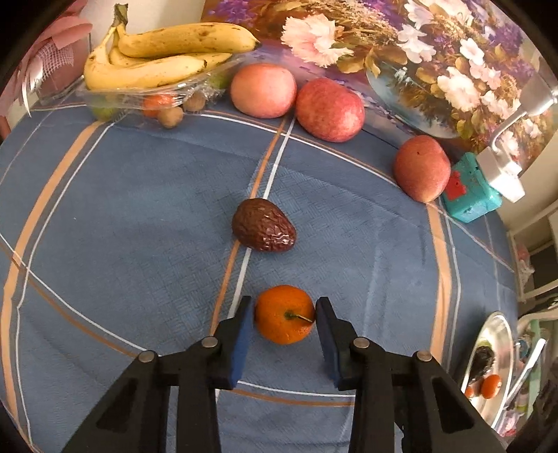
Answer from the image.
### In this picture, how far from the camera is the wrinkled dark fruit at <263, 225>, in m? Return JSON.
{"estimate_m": 0.132}

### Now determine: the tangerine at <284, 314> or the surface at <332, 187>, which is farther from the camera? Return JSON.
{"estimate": "surface at <332, 187>"}

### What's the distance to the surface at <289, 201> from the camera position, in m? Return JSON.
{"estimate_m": 0.167}

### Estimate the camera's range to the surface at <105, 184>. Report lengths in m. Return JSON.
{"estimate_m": 0.132}

